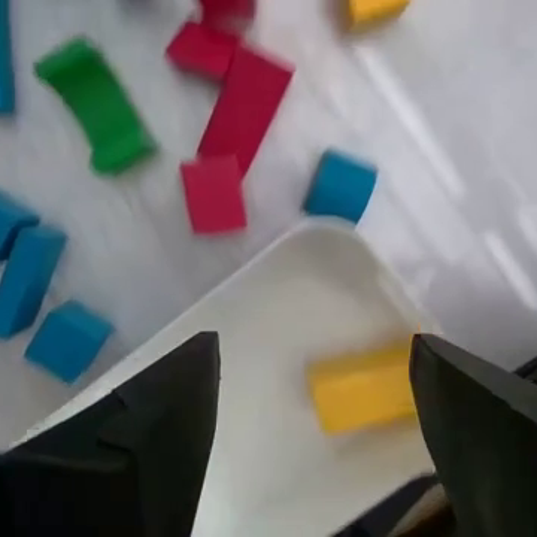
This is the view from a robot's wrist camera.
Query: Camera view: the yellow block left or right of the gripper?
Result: Pretty sure it's right.
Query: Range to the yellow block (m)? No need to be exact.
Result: Looks like 0.26 metres.
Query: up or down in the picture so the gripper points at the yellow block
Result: Down, toward the yellow block.
